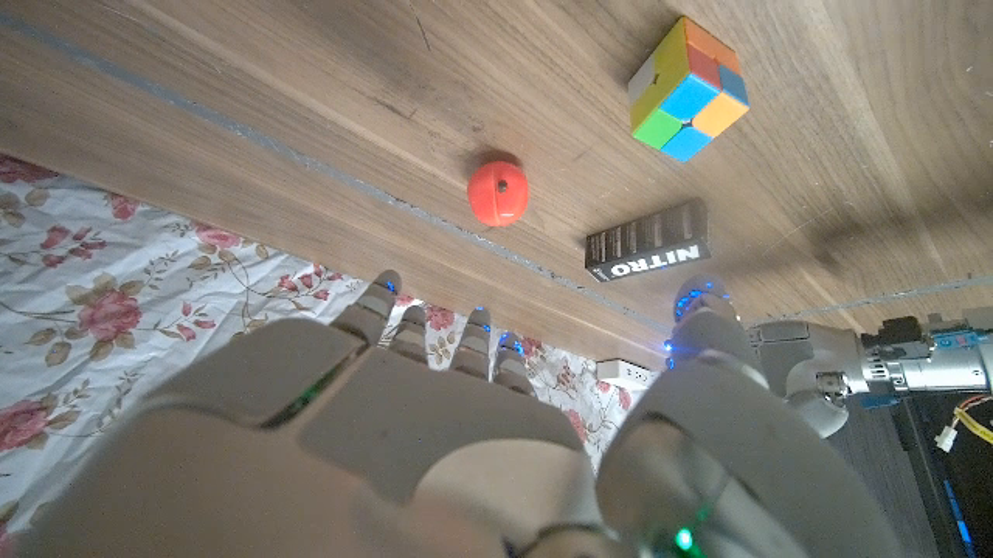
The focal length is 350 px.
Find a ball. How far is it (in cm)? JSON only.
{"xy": [497, 189], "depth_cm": 31.4}
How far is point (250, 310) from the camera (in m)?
0.53
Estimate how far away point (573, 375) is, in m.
0.86
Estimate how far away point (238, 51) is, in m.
0.27
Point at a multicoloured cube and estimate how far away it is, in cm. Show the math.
Pixel: (688, 89)
Edges: (644, 64), (727, 127)
Size in the image = √((727 − 644)² + (127 − 64)²) = 104 px
Physical size ≈ 6.6 cm
Distance from the camera = focal length × physical size ÷ size in the image = 350 × 6.6 ÷ 104 = 22.2 cm
